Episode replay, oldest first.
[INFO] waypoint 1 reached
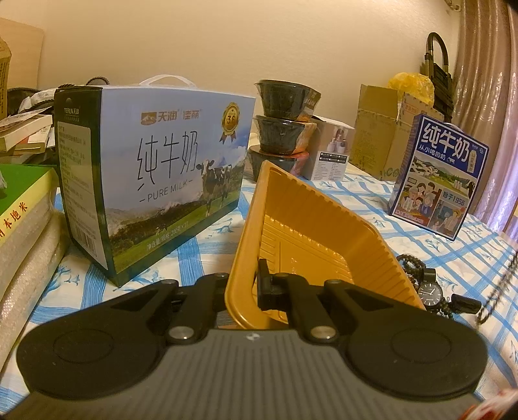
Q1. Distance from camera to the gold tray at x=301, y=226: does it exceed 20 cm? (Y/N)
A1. Y.

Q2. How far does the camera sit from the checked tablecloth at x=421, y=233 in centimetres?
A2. 50.0 cm.

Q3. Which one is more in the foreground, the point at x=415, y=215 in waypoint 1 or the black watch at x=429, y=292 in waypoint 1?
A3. The black watch at x=429, y=292 in waypoint 1.

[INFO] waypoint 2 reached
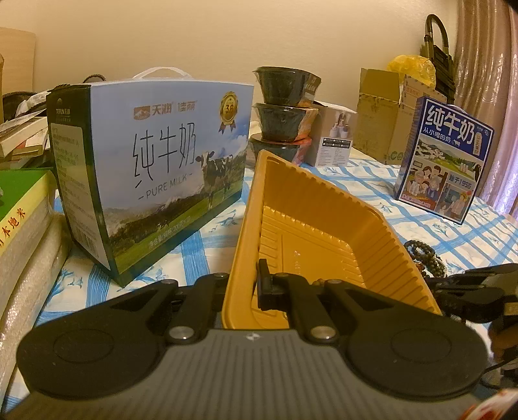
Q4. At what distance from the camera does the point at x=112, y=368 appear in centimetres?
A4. 3.8 cm.

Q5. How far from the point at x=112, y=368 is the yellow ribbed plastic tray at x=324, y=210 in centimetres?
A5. 33.3 cm.

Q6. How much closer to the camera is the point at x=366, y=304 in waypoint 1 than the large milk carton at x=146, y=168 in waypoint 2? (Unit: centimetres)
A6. 14.0 cm.

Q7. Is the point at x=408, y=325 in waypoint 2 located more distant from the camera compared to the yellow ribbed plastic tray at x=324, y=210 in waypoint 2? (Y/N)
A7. N.

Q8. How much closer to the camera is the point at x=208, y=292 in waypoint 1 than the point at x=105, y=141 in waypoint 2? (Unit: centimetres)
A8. 7.3 cm.

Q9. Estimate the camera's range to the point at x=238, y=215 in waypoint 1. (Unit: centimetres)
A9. 42.0 cm.

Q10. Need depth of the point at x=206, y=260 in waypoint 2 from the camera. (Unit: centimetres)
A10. 28.4 cm.

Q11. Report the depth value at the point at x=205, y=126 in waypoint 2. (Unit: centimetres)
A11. 27.4 cm.

